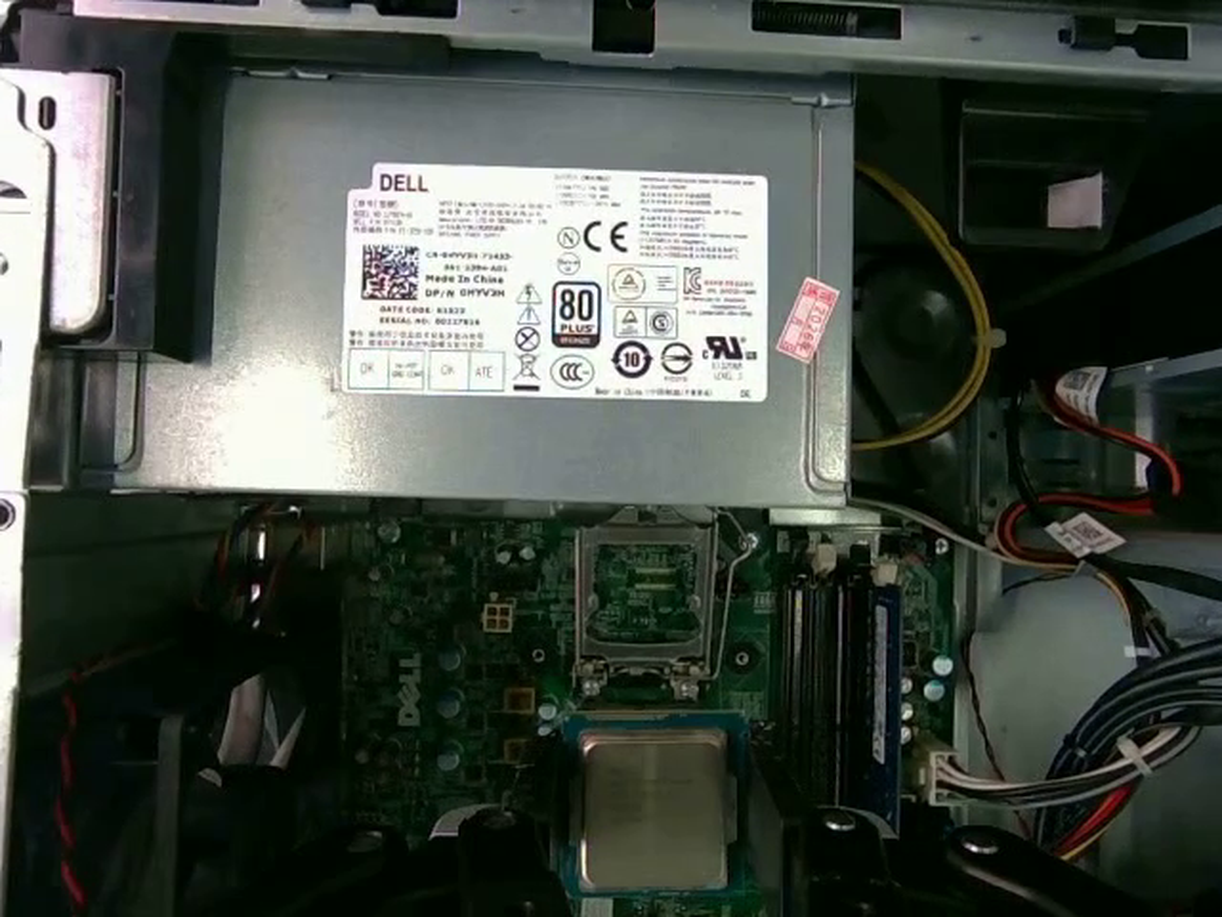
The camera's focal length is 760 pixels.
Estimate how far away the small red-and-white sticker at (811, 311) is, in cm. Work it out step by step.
Actual size ≈ 1.5 cm
Edges: (792, 356), (825, 283)
Apparent size = √((825 - 792)² + (356 - 283)²) = 80 px
Distance = focal length × actual size / apparent size = 760 × 1.5 / 80 = 14.2 cm
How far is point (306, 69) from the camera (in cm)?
13.7
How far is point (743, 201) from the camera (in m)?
0.14
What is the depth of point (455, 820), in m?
0.11
